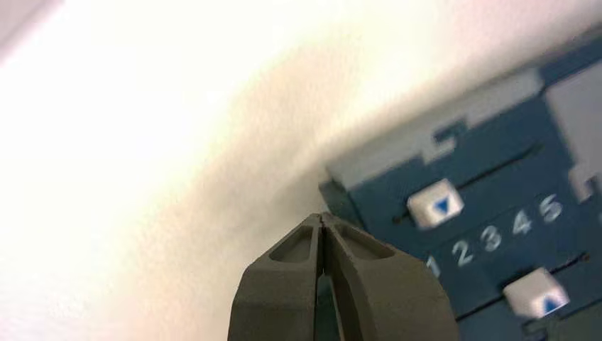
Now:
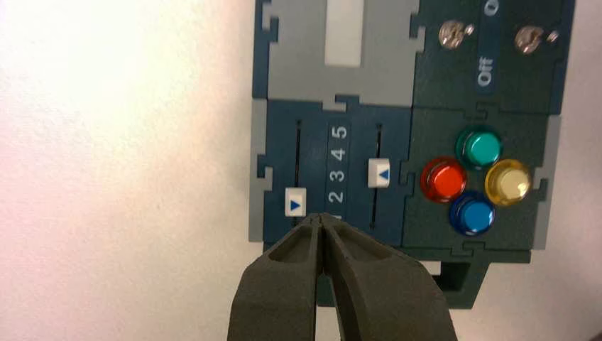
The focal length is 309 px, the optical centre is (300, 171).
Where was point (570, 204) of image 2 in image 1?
out of view
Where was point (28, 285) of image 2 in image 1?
out of view
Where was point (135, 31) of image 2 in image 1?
[184, 300]
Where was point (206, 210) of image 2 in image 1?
out of view
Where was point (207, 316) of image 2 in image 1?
out of view
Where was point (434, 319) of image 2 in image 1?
on the gripper
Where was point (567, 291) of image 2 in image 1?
out of view
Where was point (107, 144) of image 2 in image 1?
out of view
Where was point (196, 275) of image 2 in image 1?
out of view
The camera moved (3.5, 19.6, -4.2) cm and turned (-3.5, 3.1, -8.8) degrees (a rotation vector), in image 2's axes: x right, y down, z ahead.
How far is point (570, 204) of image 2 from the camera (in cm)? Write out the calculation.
Match in image 1: out of view, so can't triangulate
Depth by eye ≈ 31.5 cm
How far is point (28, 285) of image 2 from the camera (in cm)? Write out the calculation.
Match in image 1: out of view, so can't triangulate
Depth by eye ≈ 29.9 cm
